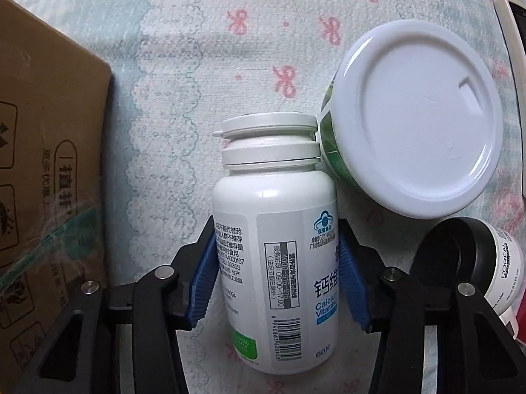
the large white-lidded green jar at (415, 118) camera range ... 7.4 cm.
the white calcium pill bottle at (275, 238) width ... 4.5 cm.
